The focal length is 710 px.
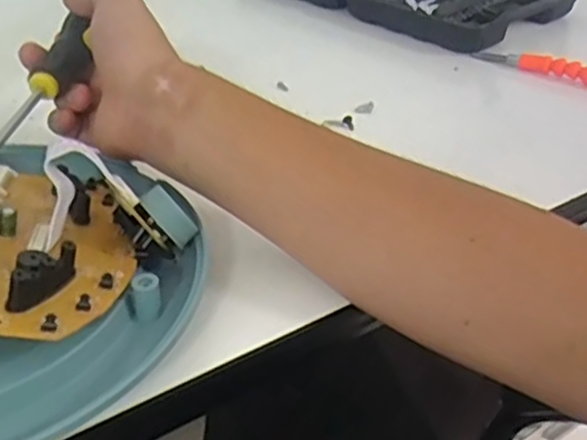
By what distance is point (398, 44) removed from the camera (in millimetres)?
649

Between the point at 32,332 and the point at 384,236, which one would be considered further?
the point at 384,236

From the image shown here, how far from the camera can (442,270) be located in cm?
32.4

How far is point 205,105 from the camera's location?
1.205 ft

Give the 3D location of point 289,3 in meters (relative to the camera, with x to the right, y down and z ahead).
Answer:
(-0.004, -0.228, 0.745)

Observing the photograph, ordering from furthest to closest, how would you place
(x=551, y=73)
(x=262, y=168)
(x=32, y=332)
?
(x=551, y=73), (x=262, y=168), (x=32, y=332)

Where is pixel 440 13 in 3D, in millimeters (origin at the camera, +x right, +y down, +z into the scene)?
(147, -207, 700)

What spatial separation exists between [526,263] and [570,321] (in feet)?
0.103

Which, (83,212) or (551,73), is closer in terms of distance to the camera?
(83,212)

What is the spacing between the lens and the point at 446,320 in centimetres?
33.1

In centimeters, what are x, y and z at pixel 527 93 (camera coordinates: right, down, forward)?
(20.4, -11.0, 61.2)

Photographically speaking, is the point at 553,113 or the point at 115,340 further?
the point at 553,113

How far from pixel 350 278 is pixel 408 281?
1.17 inches

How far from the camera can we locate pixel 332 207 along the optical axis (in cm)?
33.9

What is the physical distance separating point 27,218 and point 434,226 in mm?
203

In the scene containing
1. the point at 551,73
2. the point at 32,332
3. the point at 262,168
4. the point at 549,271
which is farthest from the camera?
the point at 551,73

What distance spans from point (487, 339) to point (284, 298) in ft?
0.336

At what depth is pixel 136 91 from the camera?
1.236 ft

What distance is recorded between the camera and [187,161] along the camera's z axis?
37.1 cm

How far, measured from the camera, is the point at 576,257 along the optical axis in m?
0.320

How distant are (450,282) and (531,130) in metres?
0.361

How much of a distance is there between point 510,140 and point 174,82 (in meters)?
0.385

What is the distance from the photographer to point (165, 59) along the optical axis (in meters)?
0.383
